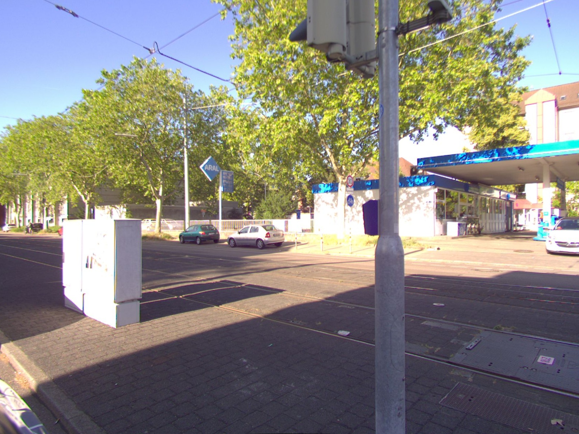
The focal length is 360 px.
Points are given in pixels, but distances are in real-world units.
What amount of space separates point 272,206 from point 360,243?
14.6 m

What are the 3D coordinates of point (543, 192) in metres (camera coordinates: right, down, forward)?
(34.72, -3.18, 48.94)

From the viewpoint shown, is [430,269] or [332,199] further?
[332,199]

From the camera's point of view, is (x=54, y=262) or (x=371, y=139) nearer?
(x=54, y=262)

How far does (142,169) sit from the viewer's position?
3463cm

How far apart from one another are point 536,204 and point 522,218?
350 centimetres

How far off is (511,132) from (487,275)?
47850 millimetres

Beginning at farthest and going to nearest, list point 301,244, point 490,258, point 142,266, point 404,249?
point 301,244 → point 404,249 → point 490,258 → point 142,266

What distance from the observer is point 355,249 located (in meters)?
19.1

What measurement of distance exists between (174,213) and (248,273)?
43.3 meters

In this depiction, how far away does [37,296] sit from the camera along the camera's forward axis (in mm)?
6823

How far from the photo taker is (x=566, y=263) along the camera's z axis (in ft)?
40.8

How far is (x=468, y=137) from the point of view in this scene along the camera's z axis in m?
52.2

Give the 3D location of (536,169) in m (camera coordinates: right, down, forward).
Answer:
(16.43, -3.09, 23.84)

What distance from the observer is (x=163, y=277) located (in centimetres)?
900

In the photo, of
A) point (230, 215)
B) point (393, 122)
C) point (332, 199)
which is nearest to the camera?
point (393, 122)

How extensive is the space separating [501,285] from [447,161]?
1604 cm

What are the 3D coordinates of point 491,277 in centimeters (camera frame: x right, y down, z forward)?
(485, 142, 864)

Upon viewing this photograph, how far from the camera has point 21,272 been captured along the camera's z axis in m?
10.6

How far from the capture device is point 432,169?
23643 mm

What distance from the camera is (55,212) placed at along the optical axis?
64825mm

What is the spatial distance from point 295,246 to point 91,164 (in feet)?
78.6

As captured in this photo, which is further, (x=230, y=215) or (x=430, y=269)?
(x=230, y=215)
